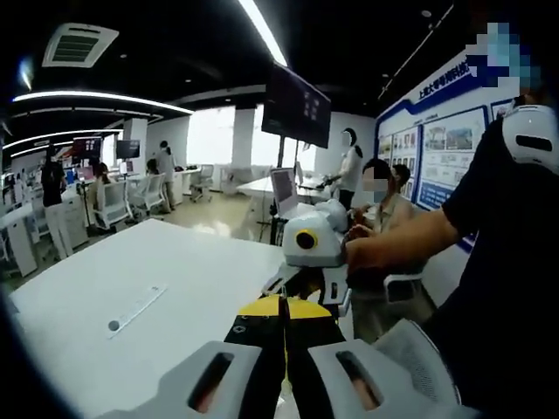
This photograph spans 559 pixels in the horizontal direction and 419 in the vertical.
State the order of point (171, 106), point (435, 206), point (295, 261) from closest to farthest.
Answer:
point (295, 261) → point (435, 206) → point (171, 106)

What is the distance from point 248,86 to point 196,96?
149.5cm

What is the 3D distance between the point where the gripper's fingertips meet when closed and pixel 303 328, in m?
0.058

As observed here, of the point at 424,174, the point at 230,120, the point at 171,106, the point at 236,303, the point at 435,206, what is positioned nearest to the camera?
the point at 236,303

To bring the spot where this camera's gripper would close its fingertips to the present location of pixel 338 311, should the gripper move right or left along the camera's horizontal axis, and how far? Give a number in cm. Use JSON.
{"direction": "right", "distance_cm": 6.2}

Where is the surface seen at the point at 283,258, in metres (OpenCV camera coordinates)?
(0.001, 0.206, 0.757)

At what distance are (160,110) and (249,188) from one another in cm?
519.7

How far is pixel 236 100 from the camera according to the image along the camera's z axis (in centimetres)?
442.8

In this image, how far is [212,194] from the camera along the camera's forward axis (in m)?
5.271

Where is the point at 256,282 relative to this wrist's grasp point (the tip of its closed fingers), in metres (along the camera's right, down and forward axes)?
(-0.088, 0.195, 0.463)

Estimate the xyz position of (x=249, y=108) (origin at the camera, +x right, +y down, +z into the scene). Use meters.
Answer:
(-0.971, -2.902, 4.698)

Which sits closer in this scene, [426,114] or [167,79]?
[426,114]

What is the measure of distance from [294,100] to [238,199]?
14.210 feet

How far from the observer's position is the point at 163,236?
81.5 cm

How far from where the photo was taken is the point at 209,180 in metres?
4.549

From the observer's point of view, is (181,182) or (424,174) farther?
(181,182)

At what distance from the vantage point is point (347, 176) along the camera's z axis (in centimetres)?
230.6

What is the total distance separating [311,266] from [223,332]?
33.0 centimetres

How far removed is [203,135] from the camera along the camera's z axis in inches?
198.49

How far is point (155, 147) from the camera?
530.3cm

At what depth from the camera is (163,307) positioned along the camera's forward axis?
0.391 meters

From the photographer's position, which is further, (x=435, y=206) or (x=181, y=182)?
(x=181, y=182)

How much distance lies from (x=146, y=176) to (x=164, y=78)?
2.348m

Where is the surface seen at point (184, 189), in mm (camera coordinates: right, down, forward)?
(-2631, -529, 4436)

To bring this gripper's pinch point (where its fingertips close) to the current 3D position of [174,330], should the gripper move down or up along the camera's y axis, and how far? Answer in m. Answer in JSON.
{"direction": "down", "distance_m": 0.254}

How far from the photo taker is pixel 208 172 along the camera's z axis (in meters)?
4.572

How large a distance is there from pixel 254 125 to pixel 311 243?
5229 mm
